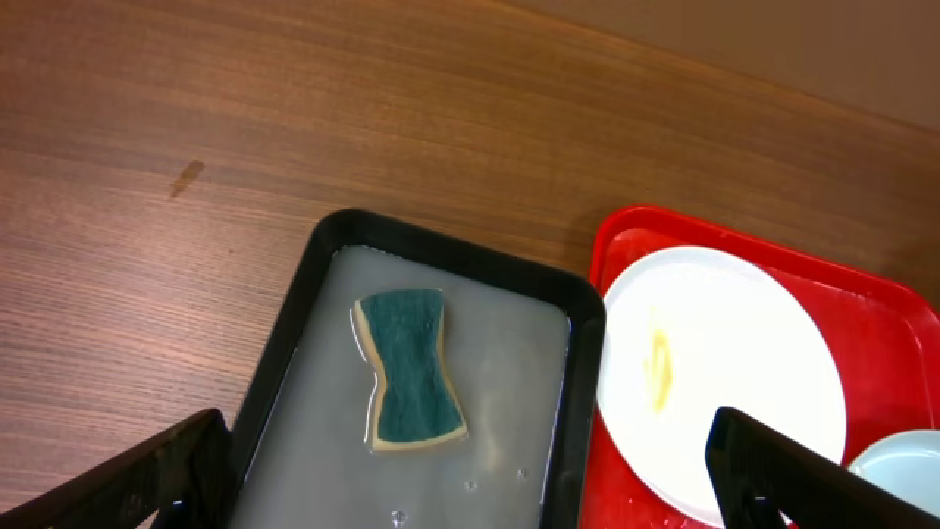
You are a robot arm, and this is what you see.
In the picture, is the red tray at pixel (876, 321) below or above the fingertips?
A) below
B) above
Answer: B)
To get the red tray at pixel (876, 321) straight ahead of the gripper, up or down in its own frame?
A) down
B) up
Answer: A)
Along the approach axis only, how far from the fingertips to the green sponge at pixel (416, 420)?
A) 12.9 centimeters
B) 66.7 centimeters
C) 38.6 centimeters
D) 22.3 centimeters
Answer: A)
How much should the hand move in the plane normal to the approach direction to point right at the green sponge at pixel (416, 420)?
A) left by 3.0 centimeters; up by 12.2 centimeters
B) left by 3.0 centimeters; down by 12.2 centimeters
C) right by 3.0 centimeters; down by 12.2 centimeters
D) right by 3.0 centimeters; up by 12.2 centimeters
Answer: B)
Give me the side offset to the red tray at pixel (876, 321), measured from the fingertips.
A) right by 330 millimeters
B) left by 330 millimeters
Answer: A)
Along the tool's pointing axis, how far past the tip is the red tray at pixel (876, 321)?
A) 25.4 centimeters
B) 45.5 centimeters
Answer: A)
